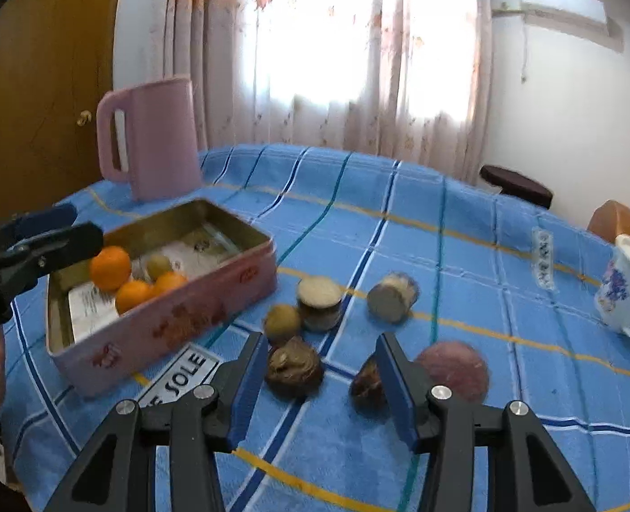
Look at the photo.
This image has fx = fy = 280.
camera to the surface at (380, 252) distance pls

292 mm

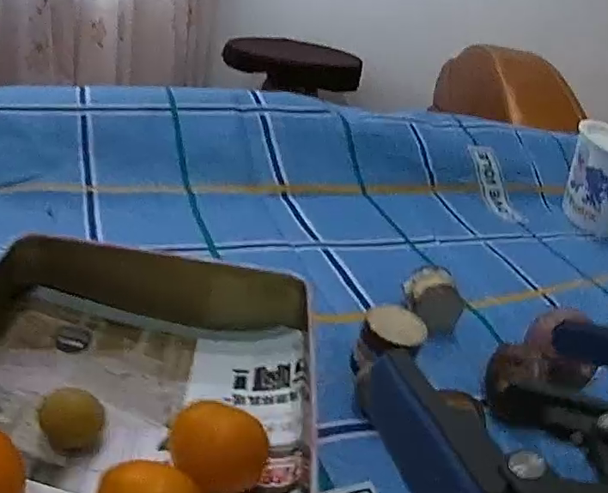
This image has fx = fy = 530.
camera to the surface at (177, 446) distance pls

180 mm

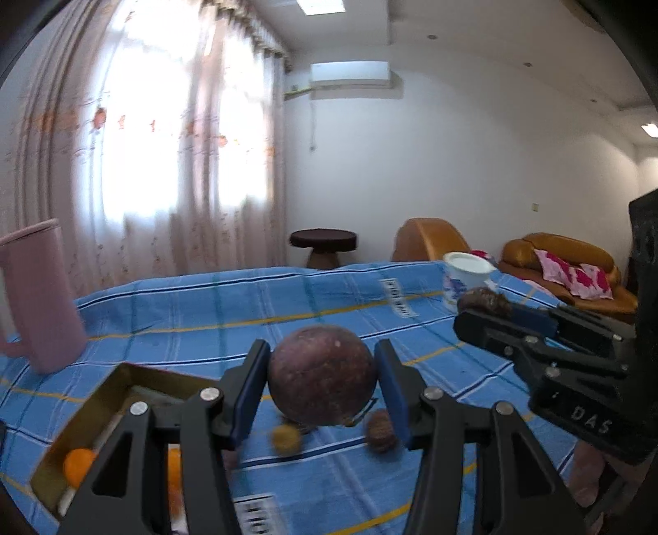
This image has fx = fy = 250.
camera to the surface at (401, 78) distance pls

1894 mm

